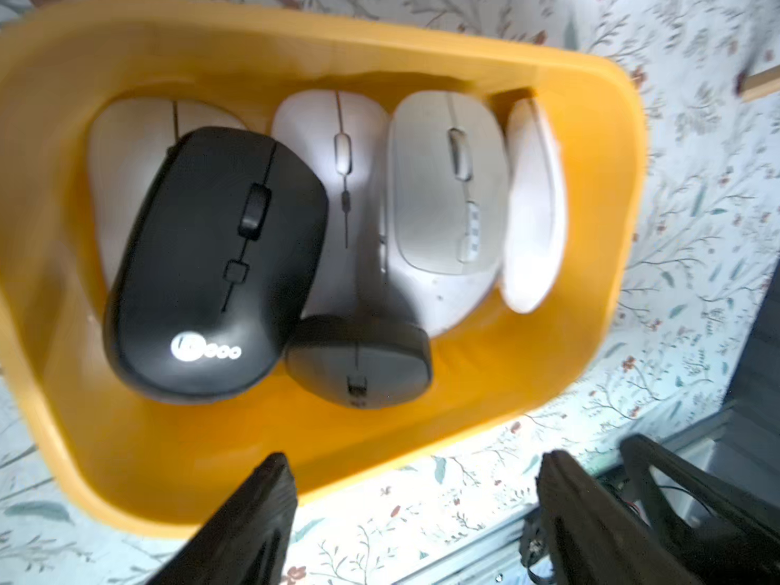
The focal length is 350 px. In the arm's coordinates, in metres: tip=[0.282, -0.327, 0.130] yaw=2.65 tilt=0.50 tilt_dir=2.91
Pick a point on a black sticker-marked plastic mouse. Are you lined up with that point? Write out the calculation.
Black sticker-marked plastic mouse: at (359, 362)
Going straight down, the gripper lands at: (364, 387)
Offset right in the picture ≈ -0.002 m
Offset up in the picture ≈ 0.012 m
Picture right, in the arm's axes = (cos(yaw), sin(yaw)) = (cos(2.65), sin(2.65)) = (-0.882, 0.472)
Picture up, in the arm's axes = (-sin(yaw), cos(yaw)) = (-0.472, -0.882)
Move = offset right * picture right + offset up * picture up = -0.002 * (-0.882, 0.472) + 0.012 * (-0.472, -0.882) = (-0.004, -0.012) m
New position = tip + move = (0.282, -0.327) + (-0.004, -0.012) = (0.278, -0.339) m
Length of the move = sqrt((-0.004)^2 + (-0.012)^2) = 0.013 m
Lined up (within 0.02 m)? 0.013 < 0.02, so yes
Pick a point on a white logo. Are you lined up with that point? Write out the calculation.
White logo: at (190, 346)
Going straight down, the gripper lands at: (364, 387)
Offset right in the picture ≈ -0.051 m
Offset up in the picture ≈ 0.021 m
Picture right, in the arm's axes = (cos(yaw), sin(yaw)) = (cos(2.65), sin(2.65)) = (-0.882, 0.472)
Picture up, in the arm's axes = (-sin(yaw), cos(yaw)) = (-0.472, -0.882)
Move = offset right * picture right + offset up * picture up = -0.051 * (-0.882, 0.472) + 0.021 * (-0.472, -0.882) = (0.035, -0.043) m
New position = tip + move = (0.282, -0.327) + (0.035, -0.043) = (0.317, -0.370) m
Length of the move = sqrt(0.035^2 + (-0.043)^2) = 0.055 m
Lined up (within 0.02 m)? 0.055 >= 0.02, so no
